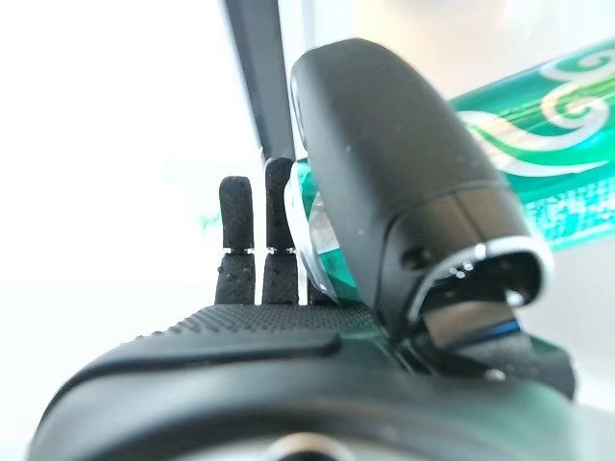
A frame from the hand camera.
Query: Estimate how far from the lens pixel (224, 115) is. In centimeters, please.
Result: 38.5 centimeters
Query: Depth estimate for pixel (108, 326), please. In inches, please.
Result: 15.3 inches
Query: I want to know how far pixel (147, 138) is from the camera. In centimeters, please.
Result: 37.3 centimeters
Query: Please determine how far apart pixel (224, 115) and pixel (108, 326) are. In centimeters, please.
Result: 31.9 centimeters
